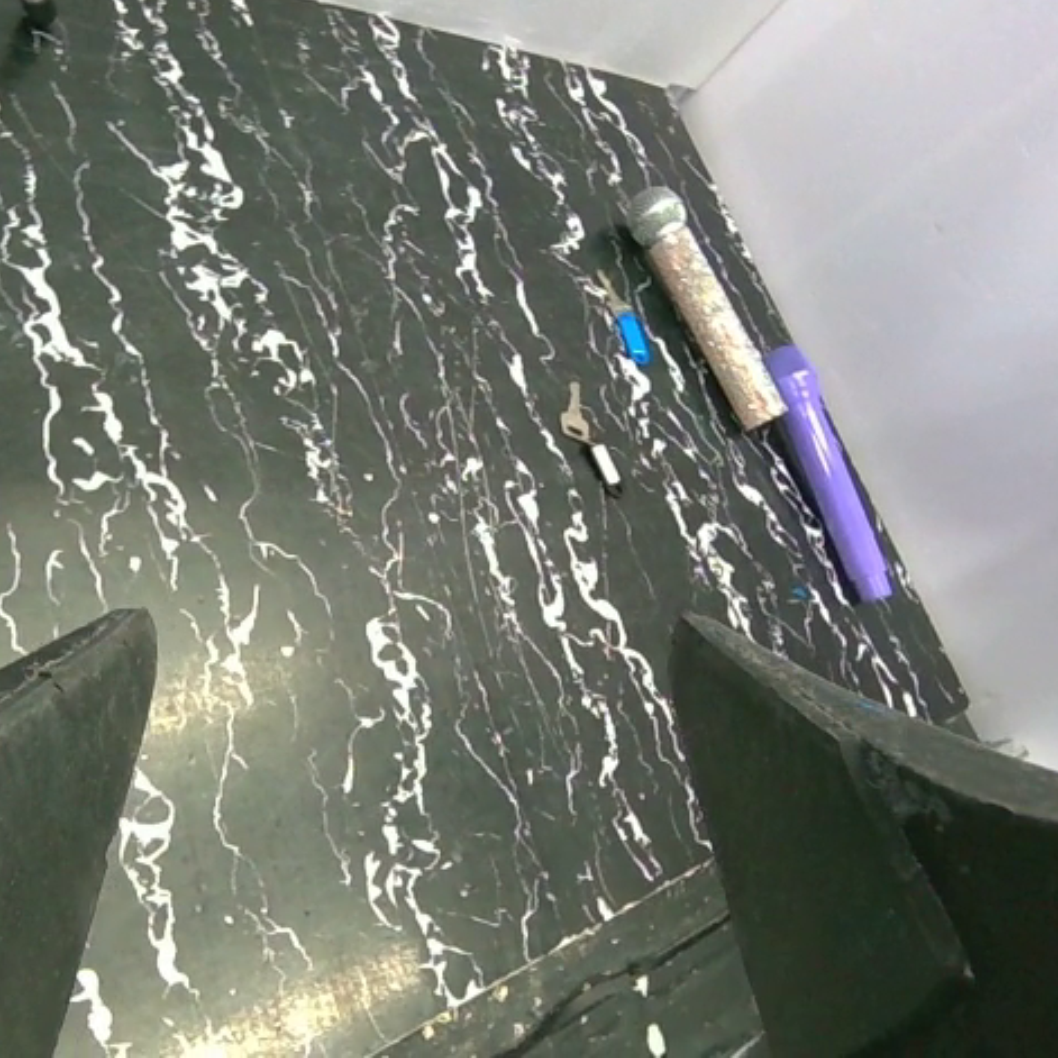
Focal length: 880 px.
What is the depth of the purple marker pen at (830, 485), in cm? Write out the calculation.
Real size ≈ 23.0 cm
Endpoints: (779, 348), (872, 598)
Apparent size = sqrt((872 - 779)^2 + (598 - 348)^2) = 267 px
Depth = focal length * real size / apparent size = 880 * 23.0 / 267 = 75.8 cm
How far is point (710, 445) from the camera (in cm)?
73.3
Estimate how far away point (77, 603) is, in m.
0.421
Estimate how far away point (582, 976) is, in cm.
48.5
